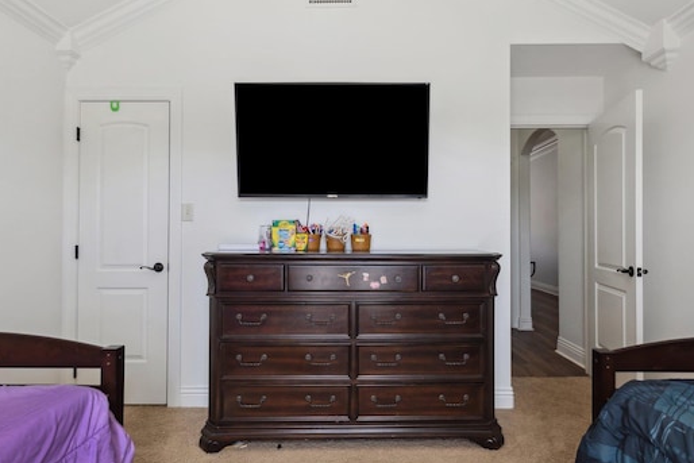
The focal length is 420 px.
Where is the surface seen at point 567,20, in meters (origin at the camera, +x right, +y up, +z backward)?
(1.53, 1.45, -2.87)

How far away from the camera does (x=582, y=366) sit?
364 centimetres

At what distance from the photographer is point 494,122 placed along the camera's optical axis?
9.34 ft

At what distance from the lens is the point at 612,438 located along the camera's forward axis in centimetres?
139

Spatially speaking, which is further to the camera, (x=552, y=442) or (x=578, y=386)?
(x=578, y=386)

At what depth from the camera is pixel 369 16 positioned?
2.89m

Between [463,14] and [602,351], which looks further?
[463,14]

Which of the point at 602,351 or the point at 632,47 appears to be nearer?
the point at 602,351

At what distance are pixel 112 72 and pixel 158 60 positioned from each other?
33 cm

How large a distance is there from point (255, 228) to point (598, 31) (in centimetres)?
271

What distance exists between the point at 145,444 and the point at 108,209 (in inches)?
61.3

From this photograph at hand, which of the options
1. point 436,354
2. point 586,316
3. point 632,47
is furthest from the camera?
point 586,316

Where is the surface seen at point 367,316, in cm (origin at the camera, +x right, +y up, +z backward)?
(12, -47, -227)

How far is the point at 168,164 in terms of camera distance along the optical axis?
293 centimetres

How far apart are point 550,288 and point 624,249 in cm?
578

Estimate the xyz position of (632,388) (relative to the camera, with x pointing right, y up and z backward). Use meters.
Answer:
(0.99, -0.55, -1.41)

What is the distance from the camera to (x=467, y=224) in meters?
2.85

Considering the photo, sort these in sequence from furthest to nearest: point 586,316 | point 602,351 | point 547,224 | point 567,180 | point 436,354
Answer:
1. point 547,224
2. point 567,180
3. point 586,316
4. point 436,354
5. point 602,351

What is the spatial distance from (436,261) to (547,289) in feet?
22.4

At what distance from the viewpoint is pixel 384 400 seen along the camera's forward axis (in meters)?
2.25

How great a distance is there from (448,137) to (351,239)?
991 mm

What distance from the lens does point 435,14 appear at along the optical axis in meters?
2.88

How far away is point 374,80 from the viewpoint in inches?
113
